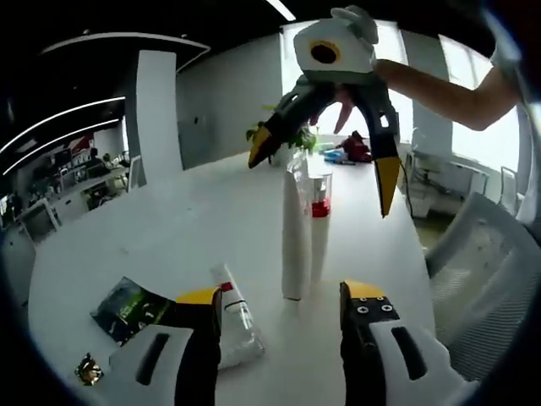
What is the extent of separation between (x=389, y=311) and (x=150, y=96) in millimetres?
3045

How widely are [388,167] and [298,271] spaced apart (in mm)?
128

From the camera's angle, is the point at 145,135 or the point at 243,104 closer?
the point at 145,135

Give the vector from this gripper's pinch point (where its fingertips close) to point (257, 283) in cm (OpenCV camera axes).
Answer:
(-2.3, 7.1, 12.5)

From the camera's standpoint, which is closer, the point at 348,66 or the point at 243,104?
the point at 348,66

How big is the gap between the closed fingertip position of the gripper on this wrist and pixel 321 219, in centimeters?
9.2

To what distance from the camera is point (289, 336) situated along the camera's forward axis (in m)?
0.167

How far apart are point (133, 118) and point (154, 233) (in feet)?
8.651

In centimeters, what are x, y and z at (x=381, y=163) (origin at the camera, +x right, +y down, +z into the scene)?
(9.1, -3.3, 13.0)

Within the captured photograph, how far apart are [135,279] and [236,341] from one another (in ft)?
0.724

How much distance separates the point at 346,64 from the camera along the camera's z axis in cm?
11.5

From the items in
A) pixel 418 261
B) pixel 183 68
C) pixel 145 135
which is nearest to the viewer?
pixel 418 261

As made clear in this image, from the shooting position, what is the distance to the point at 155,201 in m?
0.580

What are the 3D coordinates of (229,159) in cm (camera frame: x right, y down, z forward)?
(-34.1, -33.1, 131.1)

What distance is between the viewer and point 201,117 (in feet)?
9.222

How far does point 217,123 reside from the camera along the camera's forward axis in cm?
274.1

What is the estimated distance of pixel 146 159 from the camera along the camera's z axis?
2.077 meters

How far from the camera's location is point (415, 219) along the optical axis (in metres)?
1.746

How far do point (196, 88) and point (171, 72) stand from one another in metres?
0.722

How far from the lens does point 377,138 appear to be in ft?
0.429

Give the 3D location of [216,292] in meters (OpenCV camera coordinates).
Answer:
(-0.034, 0.053, 0.094)

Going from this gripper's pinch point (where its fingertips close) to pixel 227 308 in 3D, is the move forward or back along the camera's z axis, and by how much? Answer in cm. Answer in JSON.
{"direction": "forward", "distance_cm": 5.7}

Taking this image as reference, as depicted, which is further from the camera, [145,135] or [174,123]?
[174,123]

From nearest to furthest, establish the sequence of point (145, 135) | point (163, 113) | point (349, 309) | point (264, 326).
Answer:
point (349, 309) < point (264, 326) < point (145, 135) < point (163, 113)

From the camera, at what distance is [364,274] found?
0.245 meters

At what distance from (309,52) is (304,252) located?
0.609ft

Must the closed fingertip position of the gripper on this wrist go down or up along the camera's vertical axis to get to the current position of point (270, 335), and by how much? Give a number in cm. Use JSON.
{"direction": "down", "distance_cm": 10.6}
